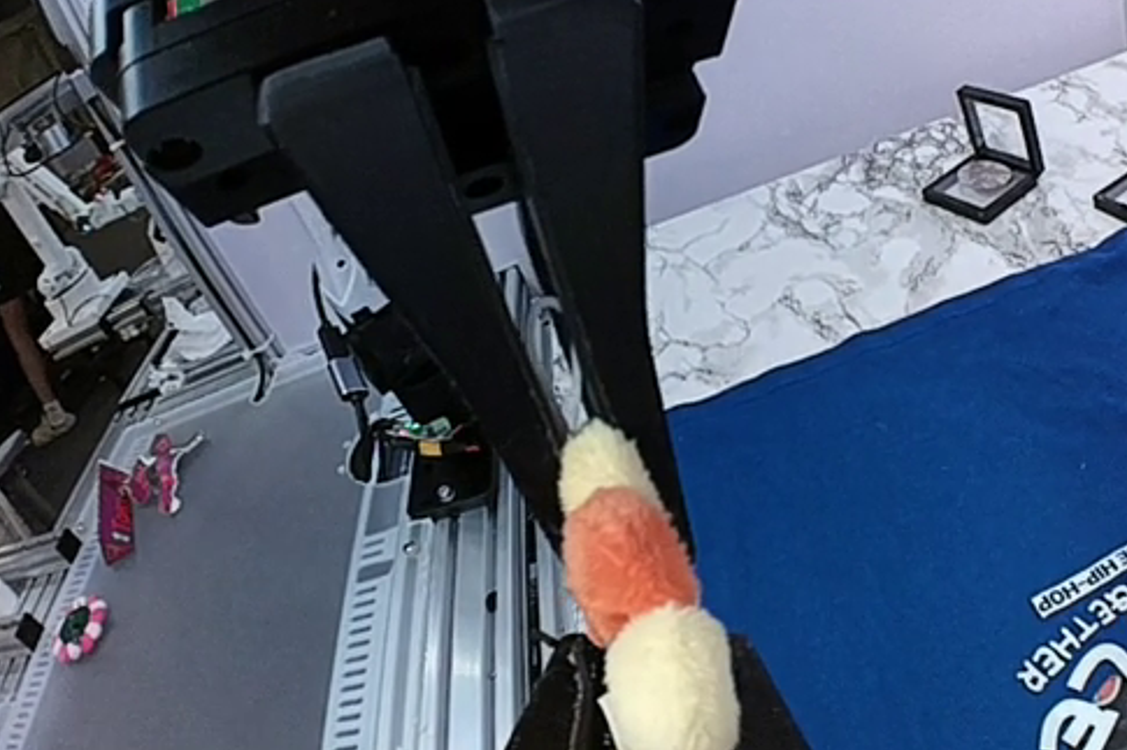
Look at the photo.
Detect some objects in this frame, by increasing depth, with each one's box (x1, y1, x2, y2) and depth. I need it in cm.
1. pink toy: [53, 597, 109, 664]; 50.9 cm
2. pink toy: [130, 434, 204, 515]; 68.2 cm

